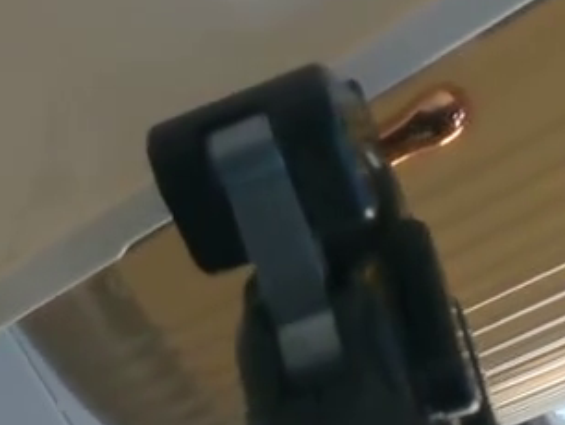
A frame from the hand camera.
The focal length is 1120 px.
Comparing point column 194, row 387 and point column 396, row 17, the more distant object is point column 194, row 387.
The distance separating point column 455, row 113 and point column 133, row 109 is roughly 8.4 centimeters.
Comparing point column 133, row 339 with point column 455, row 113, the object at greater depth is point column 133, row 339.
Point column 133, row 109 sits 30.1 centimeters from the camera.
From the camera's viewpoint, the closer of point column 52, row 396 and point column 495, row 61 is point column 495, row 61.
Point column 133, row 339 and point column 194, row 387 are 2.5 centimeters apart.
